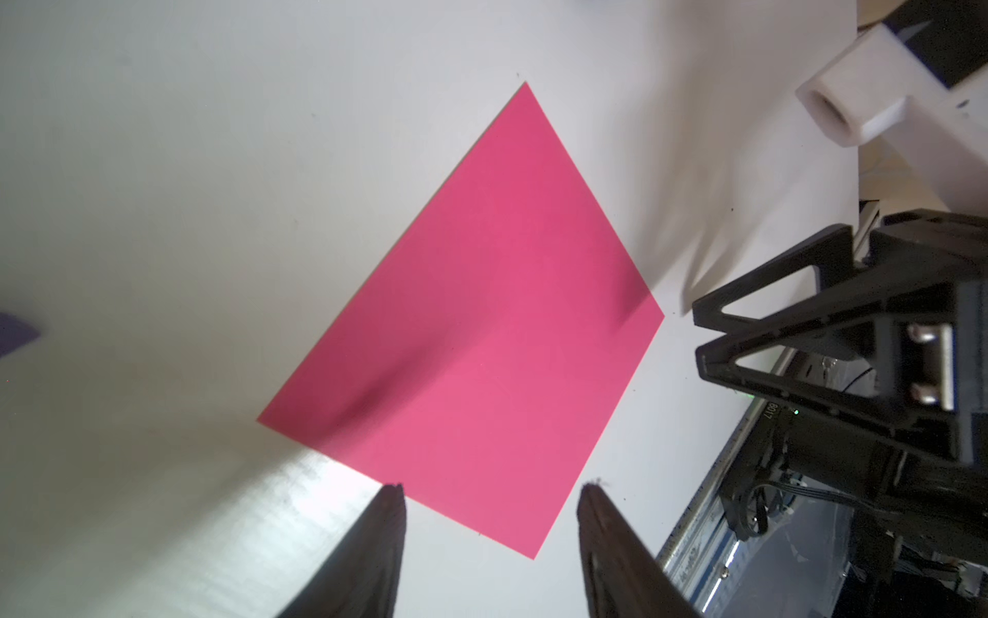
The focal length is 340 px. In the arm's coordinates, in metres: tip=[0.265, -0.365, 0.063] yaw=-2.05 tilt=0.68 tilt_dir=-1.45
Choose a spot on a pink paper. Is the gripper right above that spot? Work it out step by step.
Pink paper: at (458, 387)
Going straight down, the gripper lands at: (427, 438)
Error right in the image ~ 0.013 m
Error up in the image ~ 0.017 m
Image right, in the arm's axes = (cos(yaw), sin(yaw)) = (cos(-2.05), sin(-2.05)) = (-0.461, -0.887)
Image up, in the arm's axes = (-sin(yaw), cos(yaw)) = (0.887, -0.461)
Move = error right * image right + error up * image up = 0.013 * (-0.461, -0.887) + 0.017 * (0.887, -0.461) = (0.009, -0.019) m
New position = tip + move = (0.265, -0.365) + (0.009, -0.019) = (0.274, -0.384) m
Distance to move = sqrt(0.009**2 + (-0.019)**2) = 0.021 m
Lined up (within 0.02 m)? 0.021 >= 0.02, so no
